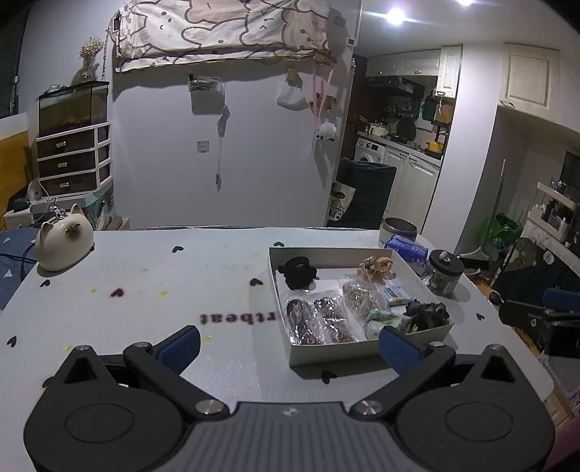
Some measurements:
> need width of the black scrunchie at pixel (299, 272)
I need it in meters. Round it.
The black scrunchie at pixel (299, 272): about 0.06 m.
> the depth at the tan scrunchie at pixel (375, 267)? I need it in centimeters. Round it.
I'd say 59 cm.
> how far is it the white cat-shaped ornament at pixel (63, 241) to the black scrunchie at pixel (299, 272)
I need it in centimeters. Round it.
57 cm
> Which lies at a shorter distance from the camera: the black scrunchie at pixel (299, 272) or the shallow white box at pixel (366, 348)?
The closer one is the shallow white box.
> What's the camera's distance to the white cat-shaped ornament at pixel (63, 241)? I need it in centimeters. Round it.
The camera is 47 cm from the white cat-shaped ornament at pixel (63, 241).
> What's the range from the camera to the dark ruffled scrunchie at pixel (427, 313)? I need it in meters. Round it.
I'd estimate 0.45 m.
